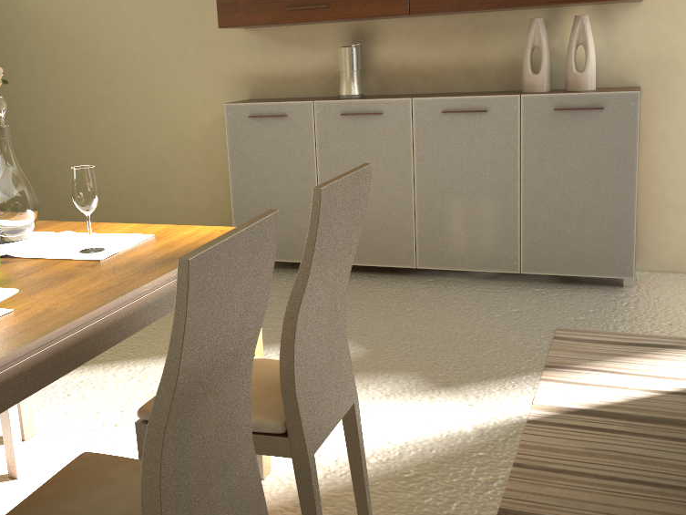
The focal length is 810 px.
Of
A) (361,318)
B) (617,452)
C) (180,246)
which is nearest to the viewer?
(180,246)

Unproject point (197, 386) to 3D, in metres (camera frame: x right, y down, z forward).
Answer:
(-0.23, 0.21, 1.29)

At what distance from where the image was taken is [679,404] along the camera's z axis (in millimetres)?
2942

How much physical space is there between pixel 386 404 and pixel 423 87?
2.30 metres

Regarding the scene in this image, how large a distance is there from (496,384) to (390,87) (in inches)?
87.4

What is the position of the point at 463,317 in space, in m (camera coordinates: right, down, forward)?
(0.58, 0.29, 3.95)

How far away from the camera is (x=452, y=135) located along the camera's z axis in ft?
14.4

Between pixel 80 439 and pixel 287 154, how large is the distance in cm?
235

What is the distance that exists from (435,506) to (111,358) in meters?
1.81

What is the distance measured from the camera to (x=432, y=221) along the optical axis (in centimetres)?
455

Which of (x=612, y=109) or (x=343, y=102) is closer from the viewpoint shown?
(x=612, y=109)

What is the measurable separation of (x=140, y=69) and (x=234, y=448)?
428 centimetres

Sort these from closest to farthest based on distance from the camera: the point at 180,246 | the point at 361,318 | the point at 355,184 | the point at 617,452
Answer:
the point at 355,184, the point at 180,246, the point at 617,452, the point at 361,318

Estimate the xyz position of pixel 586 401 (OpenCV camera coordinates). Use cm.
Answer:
(88, 52, 299)

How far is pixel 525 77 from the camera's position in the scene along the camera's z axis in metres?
4.31

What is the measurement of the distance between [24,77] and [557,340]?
415 cm

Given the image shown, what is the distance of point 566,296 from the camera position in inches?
165

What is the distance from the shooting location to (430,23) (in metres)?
4.61

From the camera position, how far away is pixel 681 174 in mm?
4383

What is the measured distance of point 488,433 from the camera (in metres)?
2.78

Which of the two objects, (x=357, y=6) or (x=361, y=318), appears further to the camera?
(x=357, y=6)

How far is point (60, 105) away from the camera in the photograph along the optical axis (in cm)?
559

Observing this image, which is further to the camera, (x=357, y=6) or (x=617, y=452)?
(x=357, y=6)
